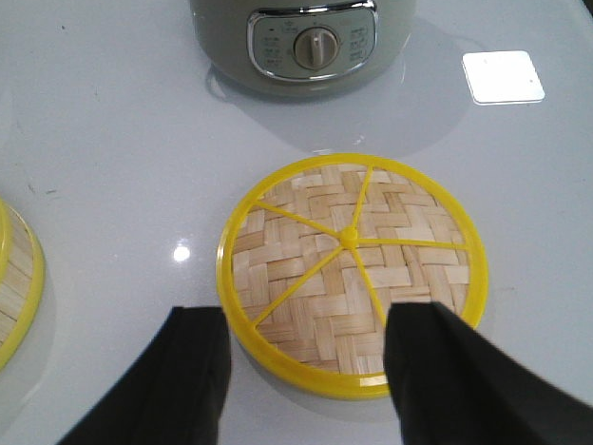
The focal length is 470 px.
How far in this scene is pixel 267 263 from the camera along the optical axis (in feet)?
1.246

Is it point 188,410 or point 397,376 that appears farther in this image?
point 397,376

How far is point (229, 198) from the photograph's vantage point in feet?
1.487

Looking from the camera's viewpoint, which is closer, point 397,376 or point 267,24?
point 397,376

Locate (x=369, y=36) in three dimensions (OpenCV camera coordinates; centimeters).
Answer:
(6.8, -17.5, 43.8)

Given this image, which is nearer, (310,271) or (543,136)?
(310,271)

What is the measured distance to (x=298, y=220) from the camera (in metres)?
0.395

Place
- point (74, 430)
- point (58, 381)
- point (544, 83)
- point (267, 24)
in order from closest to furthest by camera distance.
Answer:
point (74, 430) < point (58, 381) < point (267, 24) < point (544, 83)

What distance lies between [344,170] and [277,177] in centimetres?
6.3

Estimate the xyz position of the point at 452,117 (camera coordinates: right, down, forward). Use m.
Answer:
(0.166, -0.112, 0.499)

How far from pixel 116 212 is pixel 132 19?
305 millimetres

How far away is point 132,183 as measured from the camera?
0.466 meters

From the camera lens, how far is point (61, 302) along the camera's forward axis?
0.400 meters

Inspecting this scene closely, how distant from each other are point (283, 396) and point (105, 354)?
14.6 centimetres

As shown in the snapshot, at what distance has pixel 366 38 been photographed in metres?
0.439

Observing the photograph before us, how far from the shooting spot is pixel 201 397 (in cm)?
8.0

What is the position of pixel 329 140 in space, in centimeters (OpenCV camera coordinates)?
(3.4, -8.6, 48.8)

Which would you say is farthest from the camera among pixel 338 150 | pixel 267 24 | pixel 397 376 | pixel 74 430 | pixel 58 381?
pixel 338 150

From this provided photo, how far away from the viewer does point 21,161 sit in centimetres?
48.6

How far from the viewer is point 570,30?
56.7 cm

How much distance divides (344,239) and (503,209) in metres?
0.166

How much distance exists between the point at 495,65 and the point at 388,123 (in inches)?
6.16

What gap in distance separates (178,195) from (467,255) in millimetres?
270
